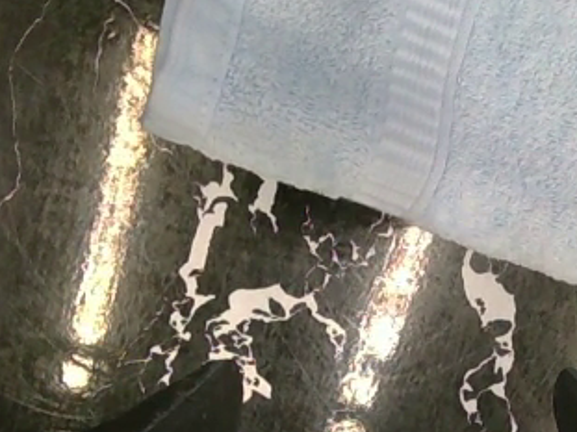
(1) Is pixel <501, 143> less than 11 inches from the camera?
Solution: Yep.
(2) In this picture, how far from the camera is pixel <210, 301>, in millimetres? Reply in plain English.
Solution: The depth of pixel <210, 301> is 251 millimetres.
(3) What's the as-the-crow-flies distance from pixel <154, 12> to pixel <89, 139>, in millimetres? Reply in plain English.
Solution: Straight-line distance, pixel <154, 12> to pixel <89, 139>: 44 millimetres.
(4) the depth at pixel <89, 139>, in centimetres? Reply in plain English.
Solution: In this image, the depth of pixel <89, 139> is roughly 23.8 centimetres.
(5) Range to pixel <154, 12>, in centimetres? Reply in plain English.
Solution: Measured from the camera, pixel <154, 12> is 22.9 centimetres away.
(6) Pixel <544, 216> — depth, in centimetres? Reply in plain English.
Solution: Looking through the camera, pixel <544, 216> is about 22.5 centimetres away.
